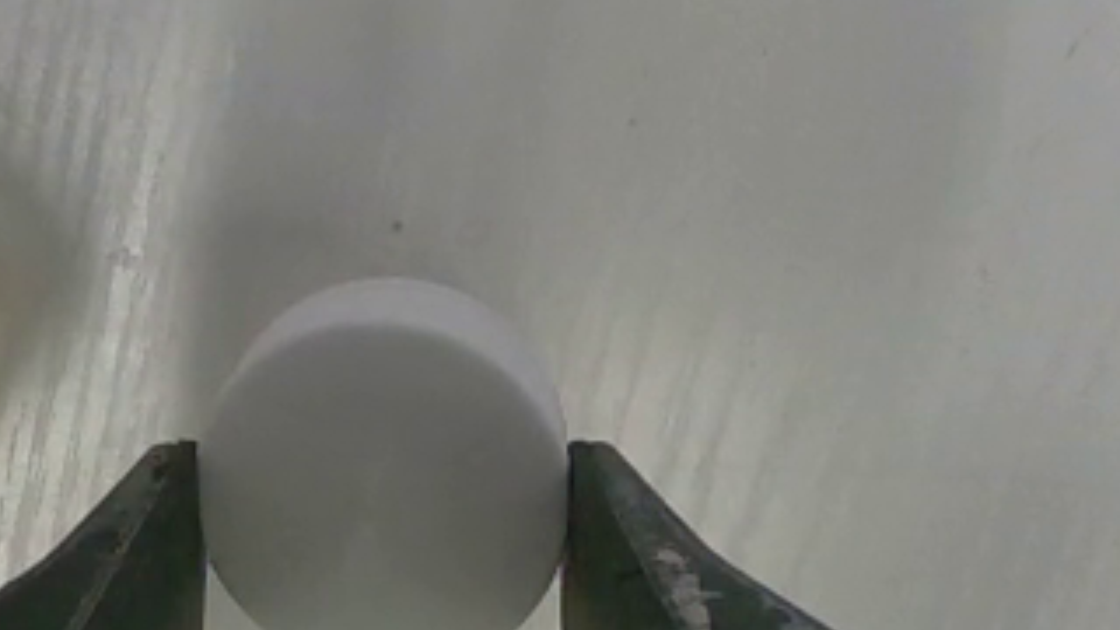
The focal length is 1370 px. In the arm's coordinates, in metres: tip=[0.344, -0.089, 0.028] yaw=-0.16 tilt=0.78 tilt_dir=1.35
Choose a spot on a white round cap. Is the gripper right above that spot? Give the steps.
White round cap: at (379, 456)
Spot straight below the gripper: (384, 474)
Error right in the image: about -0.001 m
Error up in the image: about 0.005 m
Image right, in the arm's axes = (cos(yaw), sin(yaw)) = (cos(-0.16), sin(-0.16)) = (0.987, -0.159)
Image up, in the arm's axes = (-sin(yaw), cos(yaw)) = (0.159, 0.987)
Move = error right * image right + error up * image up = -0.001 * (0.987, -0.159) + 0.005 * (0.159, 0.987) = (0.000, 0.005) m
Target = tip + move = (0.344, -0.089) + (0.000, 0.005) = (0.344, -0.084) m
Length of the move = sqrt(0.000^2 + 0.005^2) = 0.005 m
Lined up (within 0.02 m)? 0.005 < 0.02, so yes
